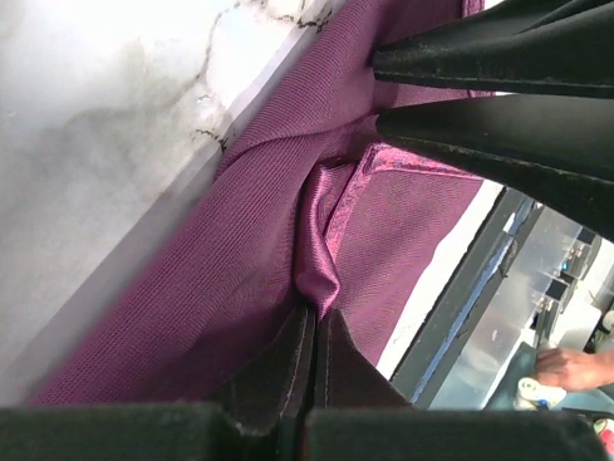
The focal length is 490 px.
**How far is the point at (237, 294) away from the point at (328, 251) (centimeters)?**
2.9

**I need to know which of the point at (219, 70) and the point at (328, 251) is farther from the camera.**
point at (328, 251)

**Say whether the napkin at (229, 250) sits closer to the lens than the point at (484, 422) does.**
no

